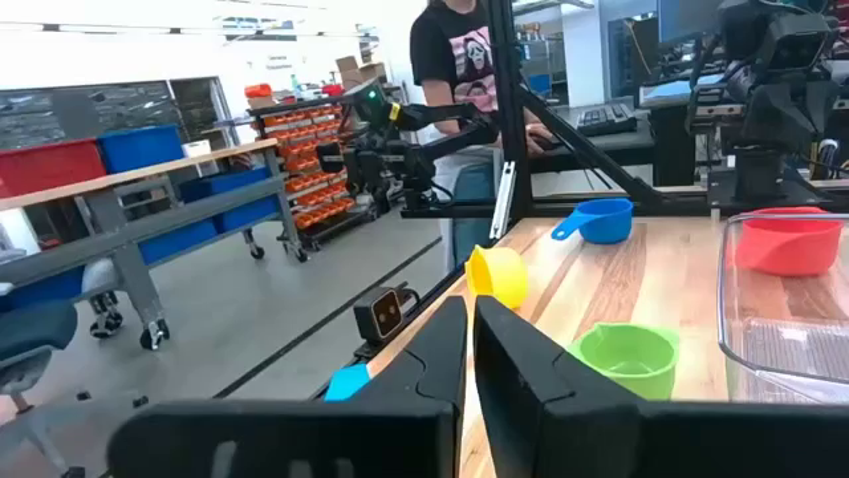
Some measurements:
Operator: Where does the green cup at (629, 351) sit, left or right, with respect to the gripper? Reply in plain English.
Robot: To line up with the green cup at (629, 351), the gripper must shift right.
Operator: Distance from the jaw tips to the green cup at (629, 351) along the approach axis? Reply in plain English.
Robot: Projected onto the approach axis, the distance from the fingertips to the green cup at (629, 351) comes to 8.0 in.
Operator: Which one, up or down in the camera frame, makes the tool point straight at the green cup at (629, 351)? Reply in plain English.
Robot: To line up on the green cup at (629, 351), the camera view shows the gripper should go down.
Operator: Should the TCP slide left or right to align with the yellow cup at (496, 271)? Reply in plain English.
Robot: Relative to my fingers, the yellow cup at (496, 271) is on my right.
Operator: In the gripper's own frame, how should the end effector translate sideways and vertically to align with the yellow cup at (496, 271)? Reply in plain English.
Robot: To center the yellow cup at (496, 271) on the tool axis, the gripper moves 2.5 in right and 5.5 in down.
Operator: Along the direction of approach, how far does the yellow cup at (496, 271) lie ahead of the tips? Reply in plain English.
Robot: The axial distance from the jaws to the yellow cup at (496, 271) is 13.1 in.
